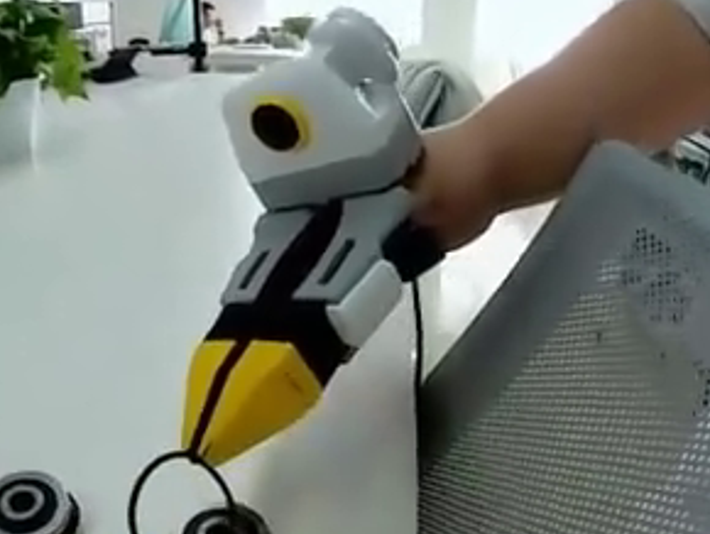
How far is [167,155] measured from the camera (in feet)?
2.34

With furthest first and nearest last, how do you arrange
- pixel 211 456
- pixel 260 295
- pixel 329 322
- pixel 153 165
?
pixel 153 165 → pixel 260 295 → pixel 329 322 → pixel 211 456

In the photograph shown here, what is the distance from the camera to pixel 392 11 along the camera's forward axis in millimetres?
4981

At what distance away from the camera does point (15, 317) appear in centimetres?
31.8

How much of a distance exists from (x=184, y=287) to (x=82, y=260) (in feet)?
0.35

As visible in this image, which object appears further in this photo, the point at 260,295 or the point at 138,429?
the point at 138,429

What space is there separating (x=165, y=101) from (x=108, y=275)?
0.89 metres

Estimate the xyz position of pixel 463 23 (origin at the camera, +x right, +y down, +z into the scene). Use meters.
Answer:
(1.303, -2.550, 5.022)

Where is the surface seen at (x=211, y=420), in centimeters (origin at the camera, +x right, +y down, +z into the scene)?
(-4.8, 5.3, 16.8)

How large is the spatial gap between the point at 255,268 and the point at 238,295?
0.70 inches

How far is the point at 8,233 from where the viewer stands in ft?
1.45

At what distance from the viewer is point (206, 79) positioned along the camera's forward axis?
1.55m

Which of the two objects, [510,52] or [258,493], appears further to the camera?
[510,52]

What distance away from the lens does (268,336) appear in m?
0.19

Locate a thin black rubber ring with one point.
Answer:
[133, 510]

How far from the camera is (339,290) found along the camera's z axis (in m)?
0.19

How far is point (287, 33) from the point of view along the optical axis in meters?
3.91

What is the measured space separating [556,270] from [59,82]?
2.317 feet
